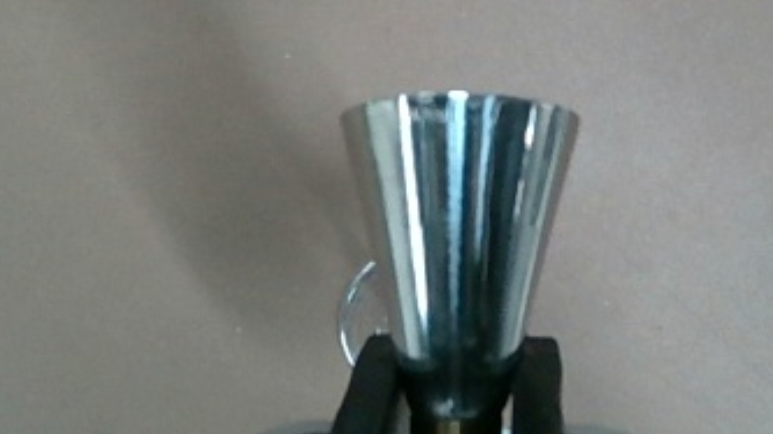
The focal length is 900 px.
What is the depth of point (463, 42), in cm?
33.4
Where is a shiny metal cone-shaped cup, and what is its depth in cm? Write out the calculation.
Position in the image: (458, 170)
Edge pixels: (453, 91), (514, 358)
Size in pixels = √((514 - 453)² + (358 - 91)²) = 274 px
Real size ≈ 4.4 cm
Depth = focal length · real size / size in pixels = 900 · 4.4 / 274 = 14.5 cm
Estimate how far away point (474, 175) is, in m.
0.135
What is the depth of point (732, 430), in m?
0.387
